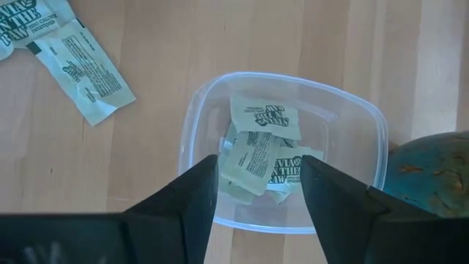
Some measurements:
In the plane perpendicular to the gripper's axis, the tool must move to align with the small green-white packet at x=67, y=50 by 117 mm to the left and 51 mm up.
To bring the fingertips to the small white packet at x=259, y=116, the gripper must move 7 mm to the right, 4 mm up and 73 mm forward.
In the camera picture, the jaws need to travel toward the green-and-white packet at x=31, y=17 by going up.
